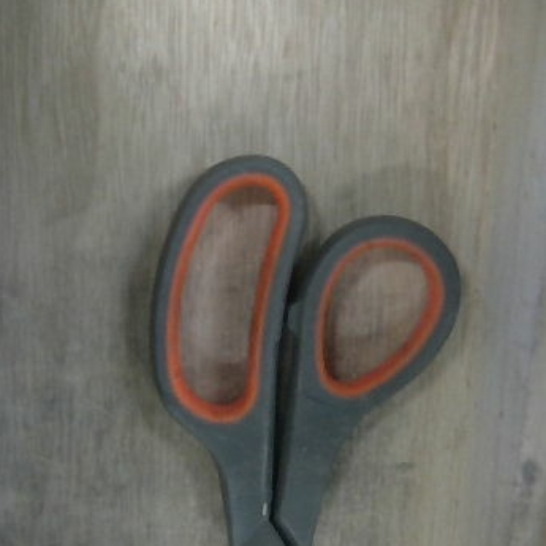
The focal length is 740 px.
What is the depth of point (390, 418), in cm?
20.4
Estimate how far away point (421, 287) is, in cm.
19.8
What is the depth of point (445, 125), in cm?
18.9
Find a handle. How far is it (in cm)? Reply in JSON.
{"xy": [235, 426], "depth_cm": 19.5}
